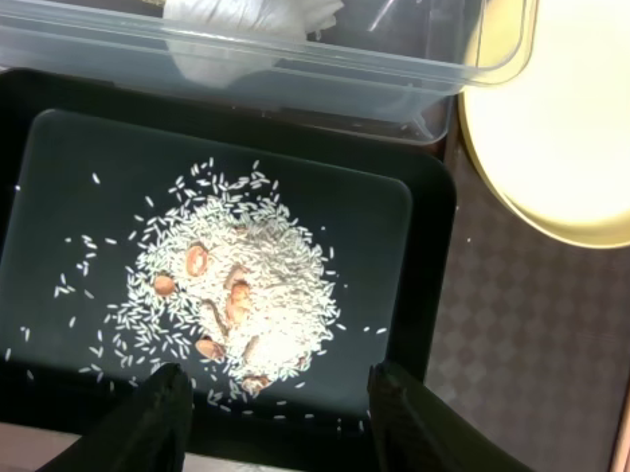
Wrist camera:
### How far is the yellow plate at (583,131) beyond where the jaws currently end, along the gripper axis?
Estimated 220 millimeters.

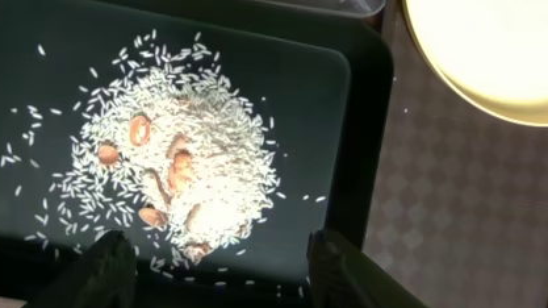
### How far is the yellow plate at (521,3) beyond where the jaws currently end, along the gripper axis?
Estimated 221 millimeters.

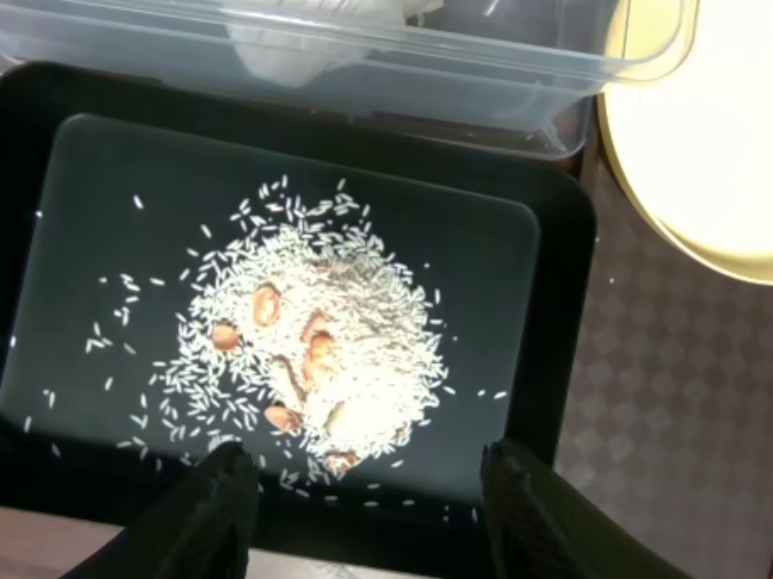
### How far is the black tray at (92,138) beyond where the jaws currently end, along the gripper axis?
Estimated 200 millimeters.

